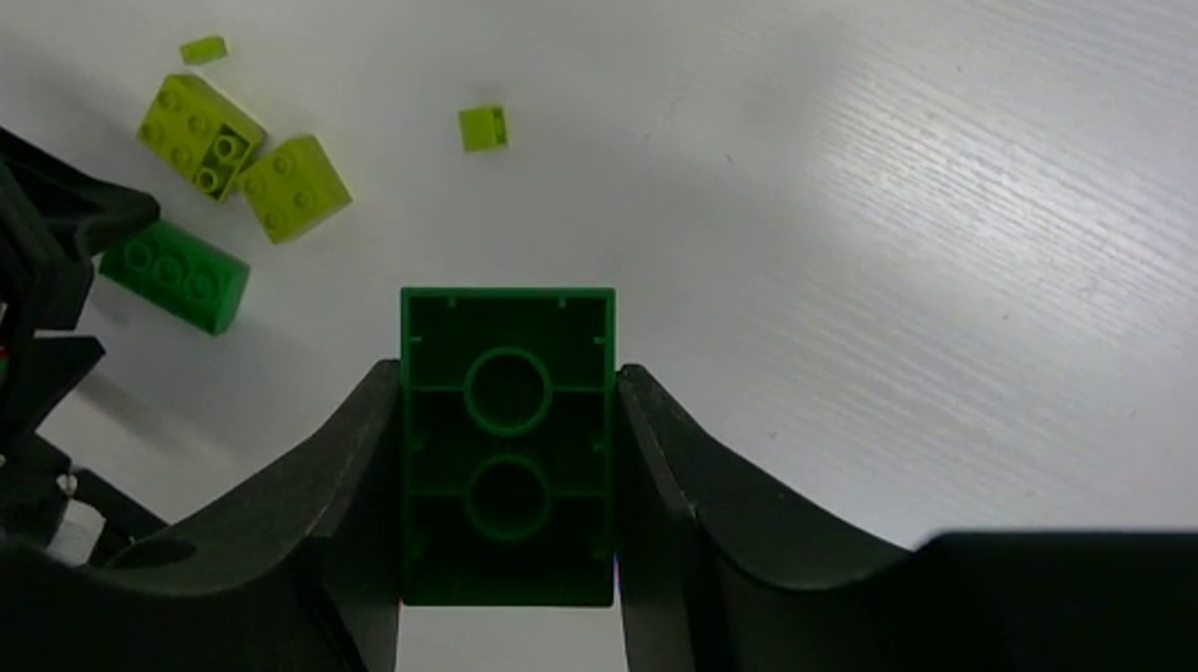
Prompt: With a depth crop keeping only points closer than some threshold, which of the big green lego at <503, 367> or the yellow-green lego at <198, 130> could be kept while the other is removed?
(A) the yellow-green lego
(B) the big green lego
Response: (B)

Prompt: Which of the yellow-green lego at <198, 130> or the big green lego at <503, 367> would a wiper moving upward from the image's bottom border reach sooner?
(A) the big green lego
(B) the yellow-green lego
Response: (A)

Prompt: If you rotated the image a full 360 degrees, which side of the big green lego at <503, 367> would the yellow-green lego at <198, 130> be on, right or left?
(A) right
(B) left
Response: (B)

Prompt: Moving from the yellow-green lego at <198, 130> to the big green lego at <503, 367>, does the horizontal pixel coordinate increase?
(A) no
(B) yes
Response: (B)

